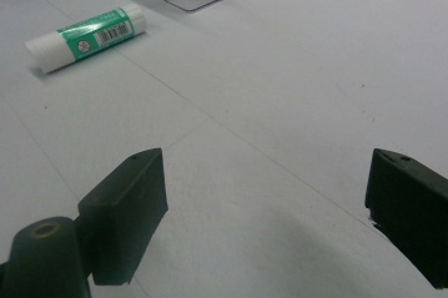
<question>Estimate the physical length of the glue stick from the picture. Measure in cm. Round it.</question>
<answer>10 centimetres</answer>
<question>I want to know how far the glue stick is from the camera. Measure in cm. Round it.</question>
<answer>22 centimetres</answer>
